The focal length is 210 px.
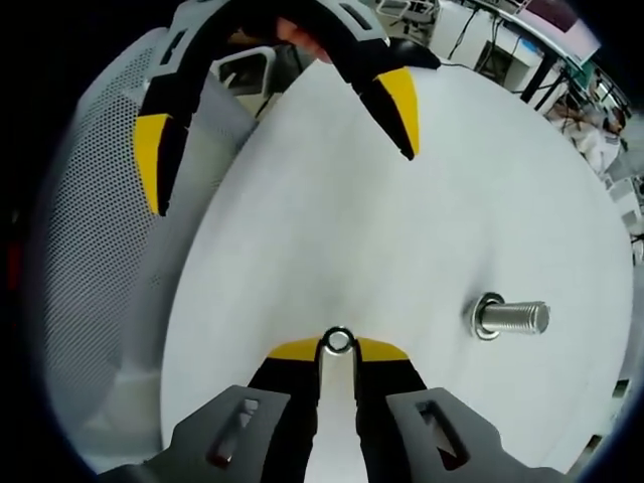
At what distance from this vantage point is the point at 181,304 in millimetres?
137

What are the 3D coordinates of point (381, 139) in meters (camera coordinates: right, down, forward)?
(0.045, -0.093, 0.166)

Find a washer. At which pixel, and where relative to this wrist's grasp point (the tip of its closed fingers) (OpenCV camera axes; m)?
(340,340), offset (0.003, -0.003, -0.001)

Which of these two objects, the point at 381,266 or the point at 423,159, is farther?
the point at 423,159

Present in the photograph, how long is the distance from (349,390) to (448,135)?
0.775 ft

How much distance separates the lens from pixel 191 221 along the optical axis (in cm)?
15.6

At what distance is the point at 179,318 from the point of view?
13.5 cm

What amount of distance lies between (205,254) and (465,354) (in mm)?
212

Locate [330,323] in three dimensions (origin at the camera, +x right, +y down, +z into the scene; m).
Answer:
(0.000, 0.050, 0.131)

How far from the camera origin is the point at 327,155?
16.3 cm

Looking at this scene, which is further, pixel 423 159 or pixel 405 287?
pixel 423 159

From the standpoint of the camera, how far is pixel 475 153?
0.529 ft

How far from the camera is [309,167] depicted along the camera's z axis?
161mm

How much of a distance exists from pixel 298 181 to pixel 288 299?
8.8 centimetres

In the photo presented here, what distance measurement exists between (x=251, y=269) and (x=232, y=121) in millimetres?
140

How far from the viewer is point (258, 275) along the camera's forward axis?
141 mm

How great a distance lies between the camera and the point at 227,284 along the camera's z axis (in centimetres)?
14.0
